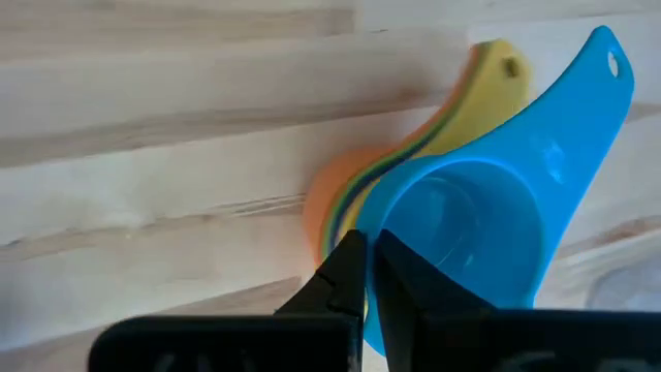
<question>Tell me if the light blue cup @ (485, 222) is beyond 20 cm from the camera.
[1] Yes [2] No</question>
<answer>2</answer>
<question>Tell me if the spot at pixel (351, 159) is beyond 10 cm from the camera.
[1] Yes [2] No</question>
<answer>1</answer>
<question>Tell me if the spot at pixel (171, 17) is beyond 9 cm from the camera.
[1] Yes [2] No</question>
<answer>1</answer>
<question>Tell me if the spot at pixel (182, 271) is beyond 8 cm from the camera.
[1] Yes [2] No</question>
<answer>1</answer>
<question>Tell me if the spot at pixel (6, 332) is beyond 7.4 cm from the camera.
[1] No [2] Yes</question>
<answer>2</answer>
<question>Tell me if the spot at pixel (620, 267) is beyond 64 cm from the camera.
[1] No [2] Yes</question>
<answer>1</answer>
